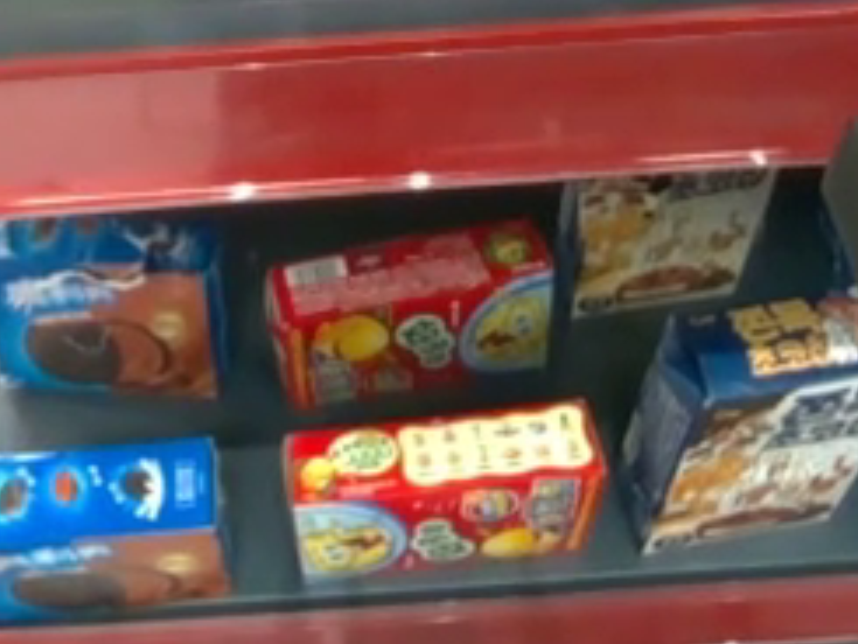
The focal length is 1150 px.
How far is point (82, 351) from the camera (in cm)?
60.8
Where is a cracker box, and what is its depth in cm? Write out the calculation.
Pixel: (439, 491)
Opposite edges: (292, 509), (605, 473)
Apparent size = sqrt((605 - 292)**2 + (509 - 473)**2) = 315 px
True size ~ 14.1 cm
Distance from the camera = focal length * true size / apparent size = 1150 * 14.1 / 315 = 51.5 cm
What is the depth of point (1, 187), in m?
0.272
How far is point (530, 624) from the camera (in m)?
0.557
